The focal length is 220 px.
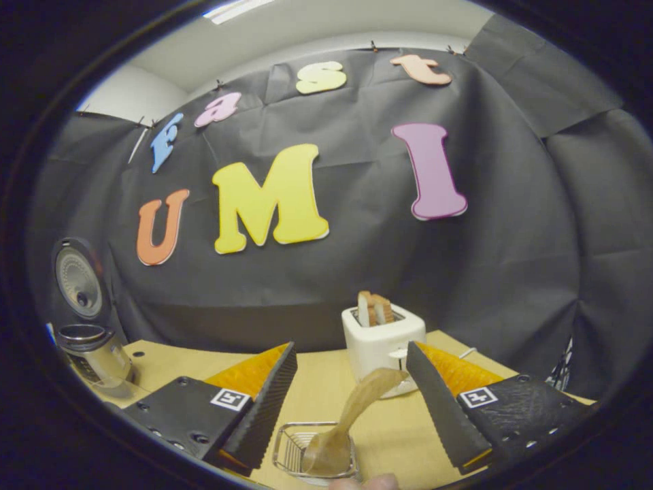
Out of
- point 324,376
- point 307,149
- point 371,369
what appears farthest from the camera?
point 307,149

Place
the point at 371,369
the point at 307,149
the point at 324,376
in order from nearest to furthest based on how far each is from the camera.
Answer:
the point at 371,369, the point at 324,376, the point at 307,149

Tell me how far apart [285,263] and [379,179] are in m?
0.349

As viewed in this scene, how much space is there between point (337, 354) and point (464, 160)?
28.03 inches

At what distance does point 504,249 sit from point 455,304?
0.745 feet

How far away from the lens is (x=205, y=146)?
27.99 inches

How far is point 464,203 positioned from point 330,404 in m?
0.617

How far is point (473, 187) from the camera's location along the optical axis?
50.1cm

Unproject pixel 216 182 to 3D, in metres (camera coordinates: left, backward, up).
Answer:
(0.372, -0.664, 0.244)

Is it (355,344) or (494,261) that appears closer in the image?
(355,344)

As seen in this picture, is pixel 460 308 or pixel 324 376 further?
pixel 460 308

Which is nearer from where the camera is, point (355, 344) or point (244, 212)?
point (355, 344)

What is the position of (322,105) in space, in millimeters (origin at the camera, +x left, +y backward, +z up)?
(29, -634, 552)

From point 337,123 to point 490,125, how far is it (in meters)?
0.512

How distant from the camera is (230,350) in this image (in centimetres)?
59.4

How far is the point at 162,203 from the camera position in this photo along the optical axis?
71.5 cm

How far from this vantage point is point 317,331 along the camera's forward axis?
560mm

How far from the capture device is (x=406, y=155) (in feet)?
1.770

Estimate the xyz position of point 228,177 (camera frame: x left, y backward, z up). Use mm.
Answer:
(325, -656, 257)

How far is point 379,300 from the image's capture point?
410 millimetres

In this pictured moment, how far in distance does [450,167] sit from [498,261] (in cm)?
32.3

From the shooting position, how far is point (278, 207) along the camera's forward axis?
23.59 inches

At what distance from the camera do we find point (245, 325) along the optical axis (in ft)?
1.918
